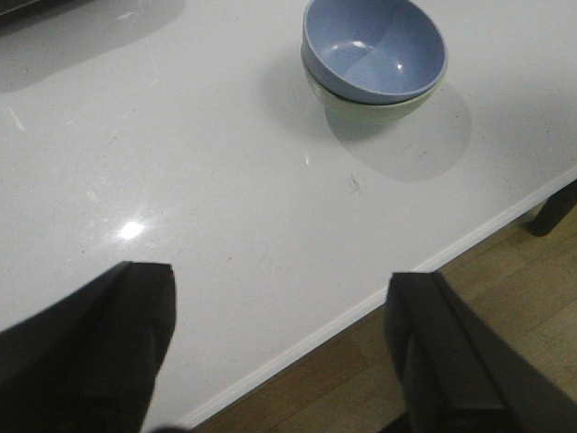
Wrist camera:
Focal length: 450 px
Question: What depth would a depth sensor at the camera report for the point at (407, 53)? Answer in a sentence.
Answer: That's 44.5 centimeters.

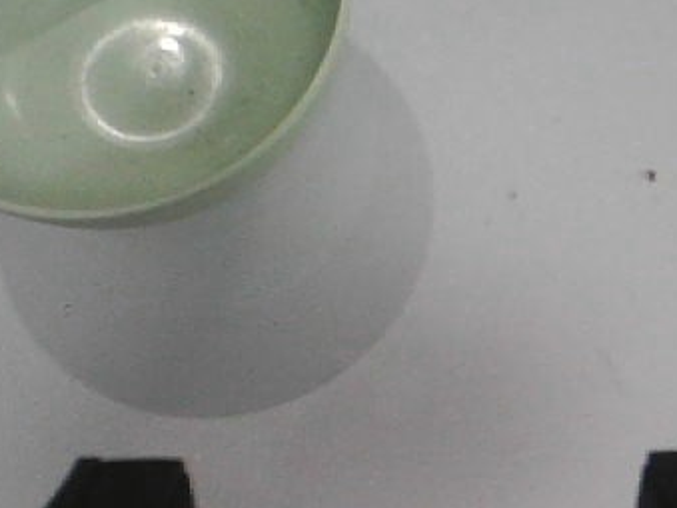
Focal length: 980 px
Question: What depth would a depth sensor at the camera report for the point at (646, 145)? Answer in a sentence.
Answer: That's 30.5 centimeters.

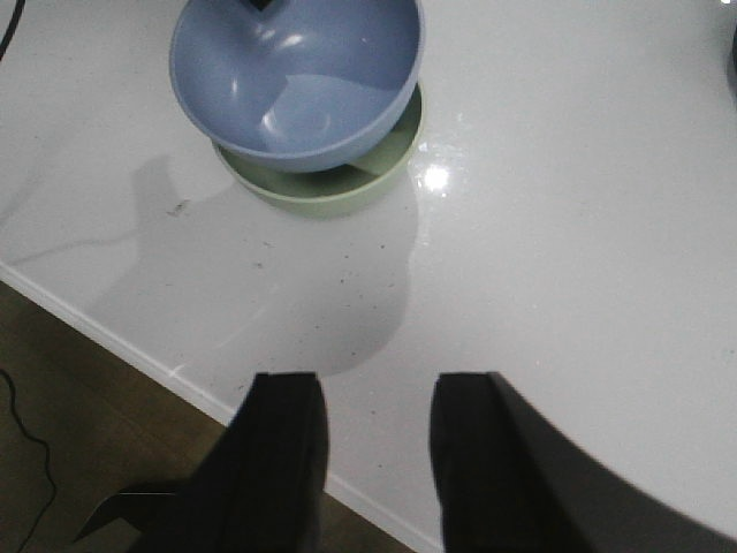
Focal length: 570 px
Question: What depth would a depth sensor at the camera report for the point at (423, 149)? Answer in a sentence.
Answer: That's 40.7 centimeters.

